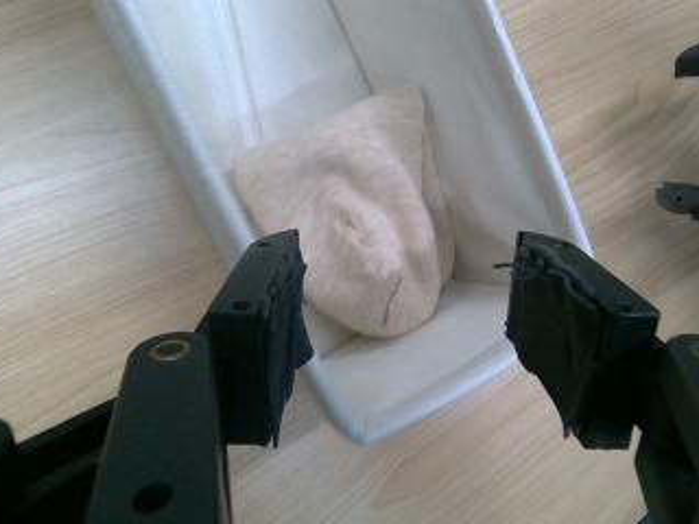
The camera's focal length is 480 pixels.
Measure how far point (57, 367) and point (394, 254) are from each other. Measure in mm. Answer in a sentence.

The actual distance between point (57, 367) and point (394, 254) is close to 147 millimetres.

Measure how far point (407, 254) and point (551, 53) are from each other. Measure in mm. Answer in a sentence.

The actual distance between point (407, 254) and point (551, 53) is close to 182 millimetres.

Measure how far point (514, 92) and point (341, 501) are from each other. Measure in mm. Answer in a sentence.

The actual distance between point (514, 92) and point (341, 501) is close to 202 millimetres.

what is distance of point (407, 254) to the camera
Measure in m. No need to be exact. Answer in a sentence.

Point (407, 254) sits 0.19 metres from the camera.

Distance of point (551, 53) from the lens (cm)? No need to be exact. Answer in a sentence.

From where the picture was taken, point (551, 53) is about 28 centimetres away.

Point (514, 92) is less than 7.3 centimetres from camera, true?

no

